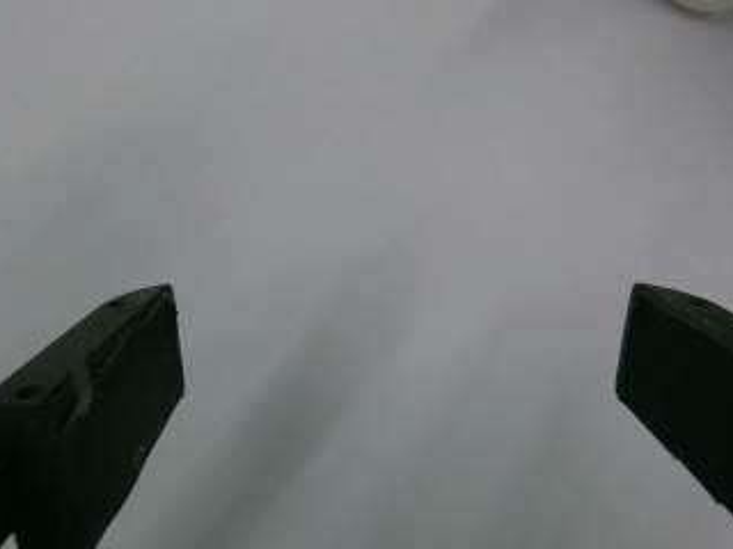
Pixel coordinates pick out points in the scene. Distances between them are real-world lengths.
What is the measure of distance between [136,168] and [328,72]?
88 mm

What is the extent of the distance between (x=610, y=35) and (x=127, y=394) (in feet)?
0.873

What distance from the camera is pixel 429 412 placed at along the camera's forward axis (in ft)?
0.513

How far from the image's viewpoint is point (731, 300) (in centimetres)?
19.2

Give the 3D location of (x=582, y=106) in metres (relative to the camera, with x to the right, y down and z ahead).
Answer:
(0.095, -0.074, 0.221)

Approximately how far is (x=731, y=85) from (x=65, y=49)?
0.978 ft

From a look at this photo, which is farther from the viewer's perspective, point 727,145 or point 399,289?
point 727,145

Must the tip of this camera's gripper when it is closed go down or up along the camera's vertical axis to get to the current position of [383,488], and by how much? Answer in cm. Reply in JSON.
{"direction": "down", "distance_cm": 5.5}

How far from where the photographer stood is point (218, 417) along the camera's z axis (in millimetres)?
146

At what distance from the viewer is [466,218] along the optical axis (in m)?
0.188

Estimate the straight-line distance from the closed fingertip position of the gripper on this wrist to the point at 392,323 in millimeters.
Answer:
54

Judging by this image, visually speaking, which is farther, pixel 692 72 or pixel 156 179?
pixel 692 72

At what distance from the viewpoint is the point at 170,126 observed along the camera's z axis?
186 millimetres

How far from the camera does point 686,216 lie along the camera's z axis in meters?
0.205

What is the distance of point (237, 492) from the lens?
139 mm

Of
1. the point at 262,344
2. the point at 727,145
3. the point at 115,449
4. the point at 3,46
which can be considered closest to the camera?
the point at 115,449

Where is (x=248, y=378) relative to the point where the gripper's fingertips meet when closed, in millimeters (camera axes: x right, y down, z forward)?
(-42, 25, 38)

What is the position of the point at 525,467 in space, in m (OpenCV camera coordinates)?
(0.049, 0.060, 0.154)

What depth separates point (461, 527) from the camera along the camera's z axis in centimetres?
14.4

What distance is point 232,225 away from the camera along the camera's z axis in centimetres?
17.3

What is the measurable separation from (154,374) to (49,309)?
0.096 m

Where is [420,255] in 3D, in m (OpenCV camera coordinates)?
(0.019, -0.007, 0.179)

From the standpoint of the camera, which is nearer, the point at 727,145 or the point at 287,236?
the point at 287,236

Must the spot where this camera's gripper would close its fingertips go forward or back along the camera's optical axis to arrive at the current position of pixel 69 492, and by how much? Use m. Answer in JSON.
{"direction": "back", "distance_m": 0.056}

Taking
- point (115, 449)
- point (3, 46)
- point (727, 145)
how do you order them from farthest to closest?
point (727, 145) → point (3, 46) → point (115, 449)

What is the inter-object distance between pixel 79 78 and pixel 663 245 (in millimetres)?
237

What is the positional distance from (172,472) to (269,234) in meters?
0.081
